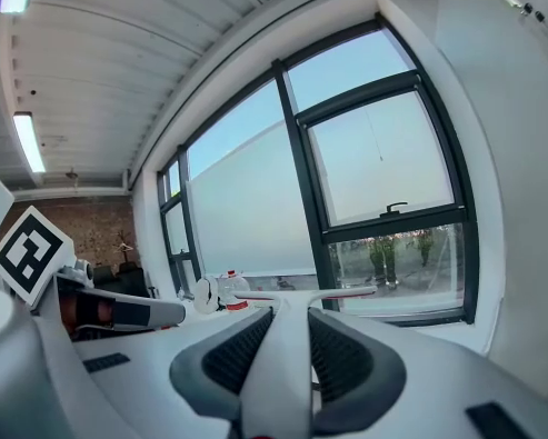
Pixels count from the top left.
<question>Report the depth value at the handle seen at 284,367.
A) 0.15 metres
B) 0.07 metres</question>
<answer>B</answer>
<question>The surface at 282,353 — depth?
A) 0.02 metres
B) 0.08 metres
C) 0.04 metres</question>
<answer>B</answer>
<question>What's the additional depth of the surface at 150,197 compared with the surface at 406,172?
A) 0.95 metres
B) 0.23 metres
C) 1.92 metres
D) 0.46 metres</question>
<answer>C</answer>
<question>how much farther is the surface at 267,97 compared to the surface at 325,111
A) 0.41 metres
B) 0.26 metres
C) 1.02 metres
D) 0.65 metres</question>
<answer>A</answer>
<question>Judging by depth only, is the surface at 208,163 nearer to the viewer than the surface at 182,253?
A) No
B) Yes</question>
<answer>B</answer>
